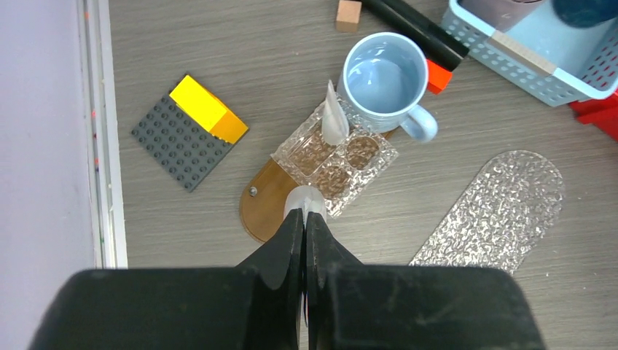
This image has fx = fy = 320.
[INFO] depth offset the surface at column 157, row 120 relative to the surface at column 343, row 199: 4.4 in
[INFO] the surface at column 23, row 258 depth estimate: 15.7 in
[INFO] the surface at column 157, row 120 ↔ the surface at column 343, row 199 distance: 11.8 in
[INFO] the surface at column 113, row 189 behind the surface at column 319, row 229 (depth): 14.4 in
[INFO] the surface at column 330, row 214 z distance from camera: 13.5 in
[INFO] depth at the surface at column 216, row 215: 17.9 in
